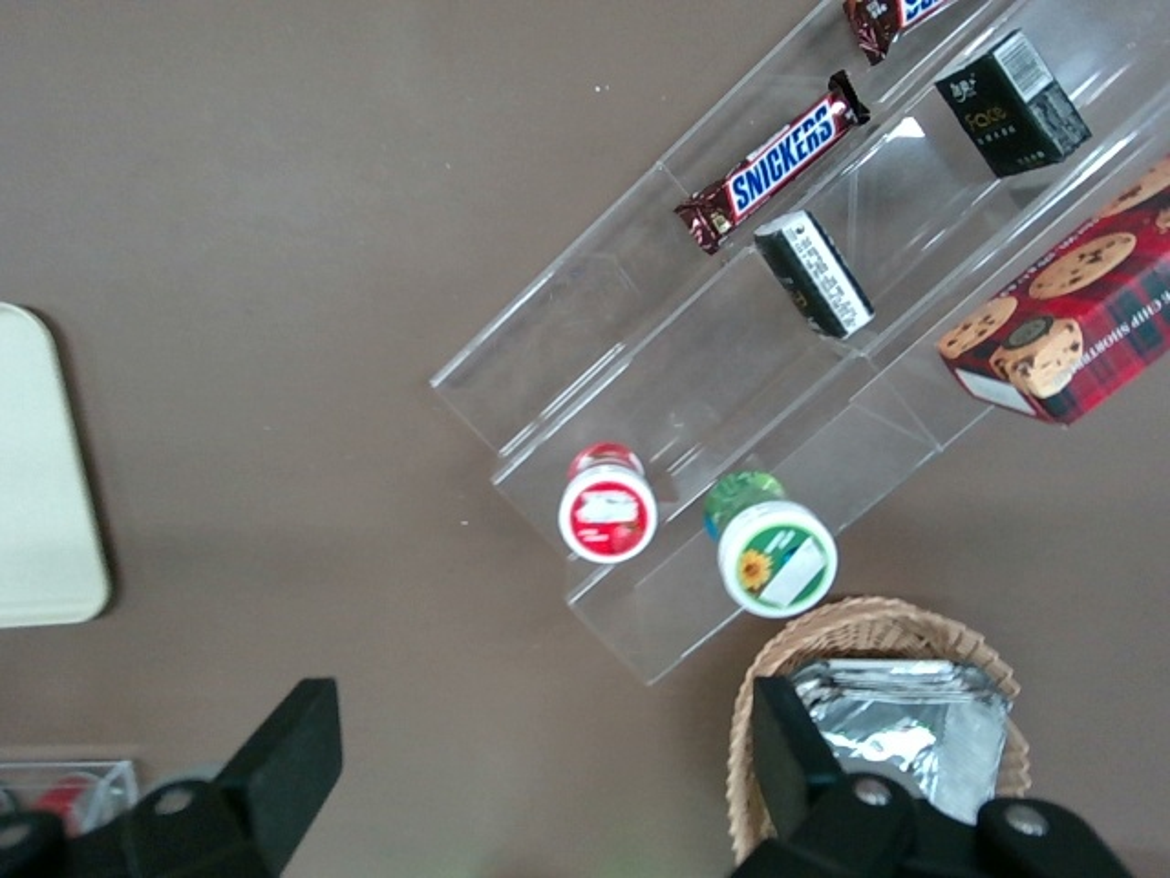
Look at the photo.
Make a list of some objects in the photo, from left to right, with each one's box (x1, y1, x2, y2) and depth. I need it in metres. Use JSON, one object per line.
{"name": "white plastic tray", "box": [0, 304, 110, 627], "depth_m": 0.588}
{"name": "clear plastic container", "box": [0, 761, 139, 836], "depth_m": 0.601}
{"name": "clear plastic container", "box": [431, 0, 1020, 455], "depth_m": 0.535}
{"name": "clear acrylic display stand", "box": [433, 0, 1170, 682], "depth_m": 0.549}
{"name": "white jar with red lid", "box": [559, 443, 658, 563], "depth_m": 0.394}
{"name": "chocolate bar", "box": [675, 71, 870, 254], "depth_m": 0.486}
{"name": "white jar with green lid", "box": [704, 472, 837, 618], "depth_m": 0.335}
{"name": "wicker basket", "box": [728, 598, 1031, 863], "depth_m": 0.538}
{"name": "chocolate bar", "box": [755, 212, 874, 338], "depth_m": 0.398}
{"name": "silver foil package", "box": [792, 658, 1011, 825], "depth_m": 0.550}
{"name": "small black box", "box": [936, 31, 1091, 177], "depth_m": 0.378}
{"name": "red cookie box", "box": [938, 157, 1170, 423], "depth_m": 0.312}

